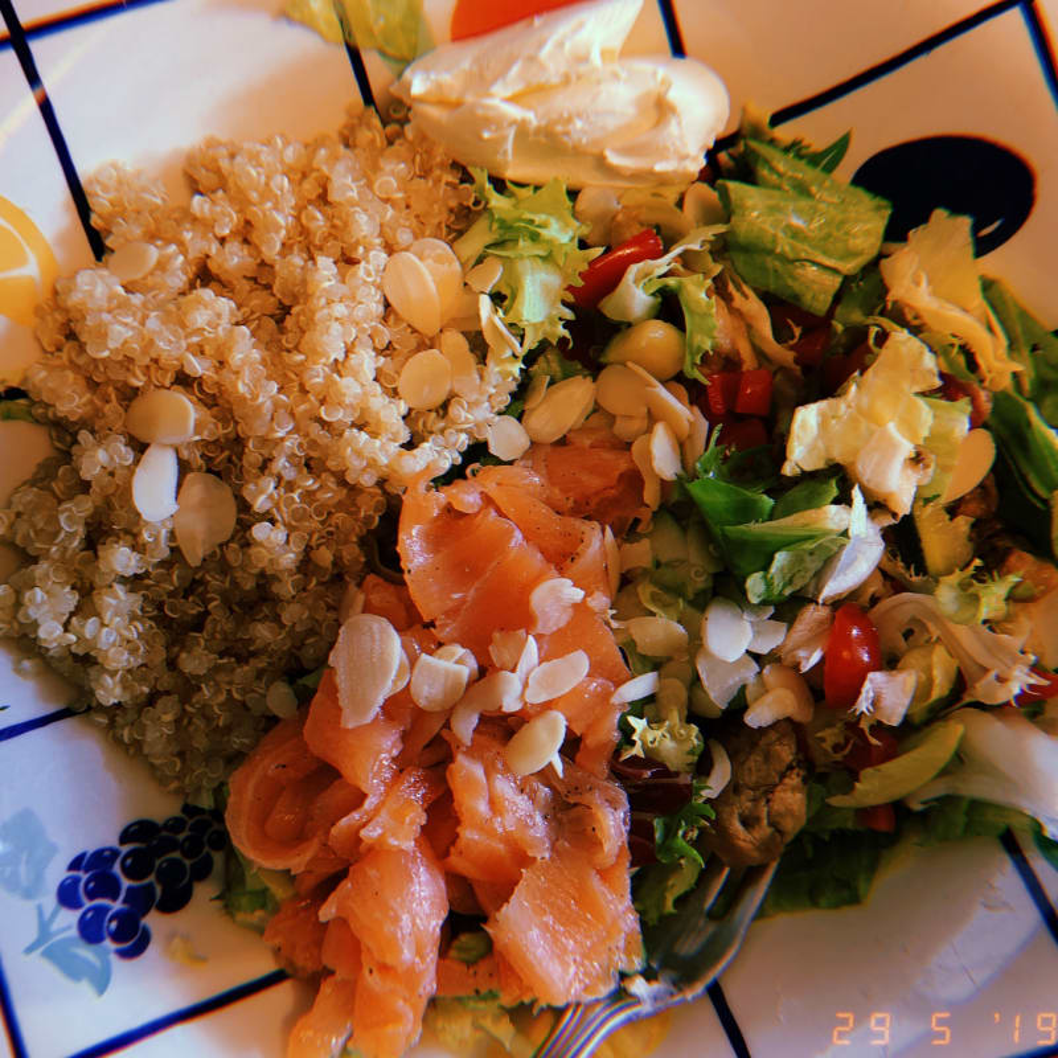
Prompt: How wide should I open the fingers to get around the green lettuce leaf at [528, 255]? Answer in a sentence.
Response: The width across the green lettuce leaf at [528, 255] works out to 0.025 metres.

Prompt: How wide should I open the fingers to get around the curly frisée lettuce at [873, 425]? Answer in a sentence.
Response: The width across the curly frisée lettuce at [873, 425] works out to 0.024 metres.

Prompt: How wide should I open the fingers to get around the sliced almond at [364, 665]? Answer in a sentence.
Response: The width across the sliced almond at [364, 665] works out to 0.013 metres.

Prompt: I'm curious how long the red bell pepper piece at [615, 267] is. Answer in a sentence.
Response: The span of the red bell pepper piece at [615, 267] along its longest direction is 0.021 metres.

